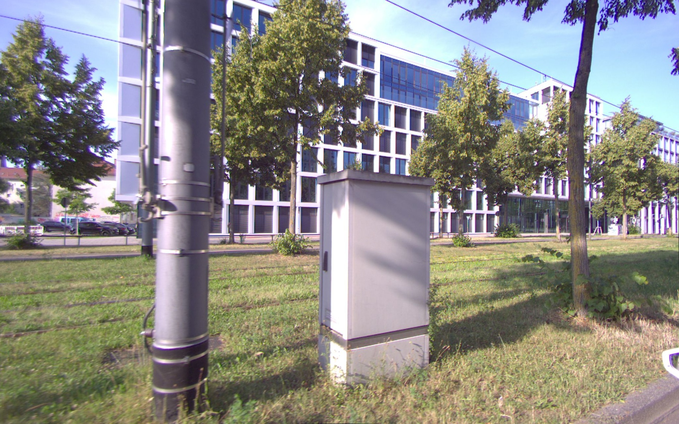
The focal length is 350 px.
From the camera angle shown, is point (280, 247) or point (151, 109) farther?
point (280, 247)

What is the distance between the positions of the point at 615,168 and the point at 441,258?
2445 centimetres

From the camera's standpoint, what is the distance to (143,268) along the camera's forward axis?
370 inches

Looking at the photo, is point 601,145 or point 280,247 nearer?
point 280,247

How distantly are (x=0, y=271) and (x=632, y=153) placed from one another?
38.0 m

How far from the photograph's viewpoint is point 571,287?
4885 mm

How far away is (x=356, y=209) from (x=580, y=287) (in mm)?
3888

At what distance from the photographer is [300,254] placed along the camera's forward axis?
13.5 metres

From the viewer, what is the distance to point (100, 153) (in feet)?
69.8

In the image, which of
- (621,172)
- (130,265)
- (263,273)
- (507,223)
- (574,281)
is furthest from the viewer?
(507,223)

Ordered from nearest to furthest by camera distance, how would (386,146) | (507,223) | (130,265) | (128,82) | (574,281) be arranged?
(128,82) → (574,281) → (130,265) → (507,223) → (386,146)

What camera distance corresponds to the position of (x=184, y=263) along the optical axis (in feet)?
34.9

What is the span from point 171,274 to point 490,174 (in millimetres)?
35354

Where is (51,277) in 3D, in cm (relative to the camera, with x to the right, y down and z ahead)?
(-701, 145, 839)

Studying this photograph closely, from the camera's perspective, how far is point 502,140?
1499 inches

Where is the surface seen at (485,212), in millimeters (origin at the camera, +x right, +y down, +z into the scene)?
(23334, -337, 56726)

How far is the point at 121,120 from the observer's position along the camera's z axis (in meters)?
31.2

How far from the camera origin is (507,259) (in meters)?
12.4

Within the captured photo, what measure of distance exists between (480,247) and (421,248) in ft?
52.7

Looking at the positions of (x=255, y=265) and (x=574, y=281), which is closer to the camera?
(x=574, y=281)

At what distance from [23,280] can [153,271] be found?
2.55 m

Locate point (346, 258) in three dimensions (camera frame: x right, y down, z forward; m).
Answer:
(0.04, 0.34, 2.78)

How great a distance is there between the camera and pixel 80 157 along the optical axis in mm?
20043
